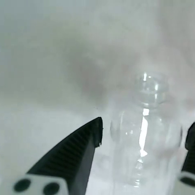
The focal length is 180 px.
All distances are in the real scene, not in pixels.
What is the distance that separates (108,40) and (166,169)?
0.12 m

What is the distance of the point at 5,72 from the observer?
124 mm

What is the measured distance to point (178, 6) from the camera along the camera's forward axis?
0.313ft

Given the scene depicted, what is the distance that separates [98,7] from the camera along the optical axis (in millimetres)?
100

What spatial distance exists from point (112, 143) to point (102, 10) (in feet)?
0.31

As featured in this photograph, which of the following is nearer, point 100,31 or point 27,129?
point 100,31

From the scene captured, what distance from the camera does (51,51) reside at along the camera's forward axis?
0.11 metres

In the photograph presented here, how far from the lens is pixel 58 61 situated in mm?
116

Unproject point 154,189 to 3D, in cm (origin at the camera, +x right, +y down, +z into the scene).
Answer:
(5.1, 8.3, 16.3)

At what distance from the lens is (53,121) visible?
140mm

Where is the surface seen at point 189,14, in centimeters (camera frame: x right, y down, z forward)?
(5.0, -4.5, 9.6)

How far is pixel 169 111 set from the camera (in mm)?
126

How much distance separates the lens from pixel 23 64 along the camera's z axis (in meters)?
0.12

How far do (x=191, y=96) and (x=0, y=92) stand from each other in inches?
5.12

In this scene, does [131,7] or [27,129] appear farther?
[27,129]
